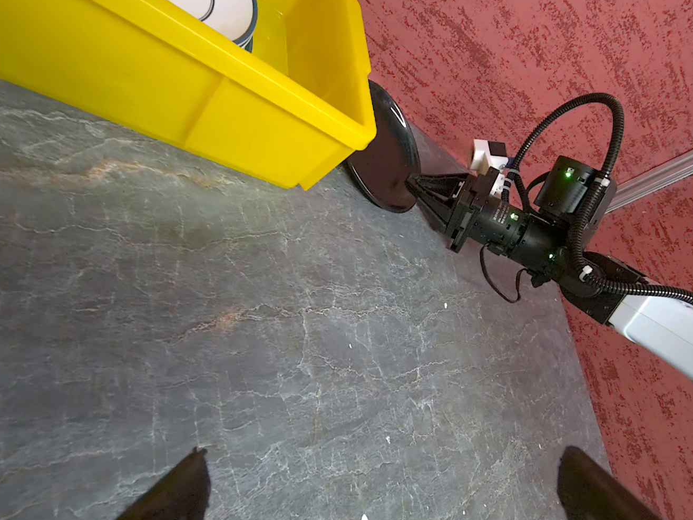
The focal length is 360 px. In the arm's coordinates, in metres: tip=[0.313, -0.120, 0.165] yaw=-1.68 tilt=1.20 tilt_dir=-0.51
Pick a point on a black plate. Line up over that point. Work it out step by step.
Black plate: at (382, 166)
Where the gripper would land: (171, 493)
Error right in the picture ≈ 0.144 m
Error up in the picture ≈ 0.324 m
Picture right, in the arm's axes = (cos(yaw), sin(yaw)) = (cos(-1.68), sin(-1.68)) = (-0.109, -0.994)
Picture up, in the arm's axes = (-sin(yaw), cos(yaw)) = (0.994, -0.109)
Move = error right × picture right + error up × picture up = 0.144 × (-0.109, -0.994) + 0.324 × (0.994, -0.109) = (0.306, -0.178) m
Target = tip + move = (0.313, -0.120) + (0.306, -0.178) = (0.619, -0.298) m
Length of the move = √(0.306² + (-0.178)²) = 0.354 m
Lined up before moving (within 0.02 m)? 0.354 ≥ 0.02, so no
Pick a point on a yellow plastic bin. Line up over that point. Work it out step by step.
Yellow plastic bin: at (52, 21)
Where the gripper would land: (171, 493)
Error right in the picture ≈ -0.126 m
Error up in the picture ≈ 0.176 m
Picture right, in the arm's axes = (cos(yaw), sin(yaw)) = (cos(-1.68), sin(-1.68)) = (-0.109, -0.994)
Picture up, in the arm's axes = (-sin(yaw), cos(yaw)) = (0.994, -0.109)
Move = error right × picture right + error up × picture up = -0.126 × (-0.109, -0.994) + 0.176 × (0.994, -0.109) = (0.189, 0.106) m
Target = tip + move = (0.313, -0.120) + (0.189, 0.106) = (0.502, -0.014) m
Length of the move = √(0.189² + 0.106²) = 0.217 m
Lined up before moving (within 0.02 m)? 0.217 ≥ 0.02, so no
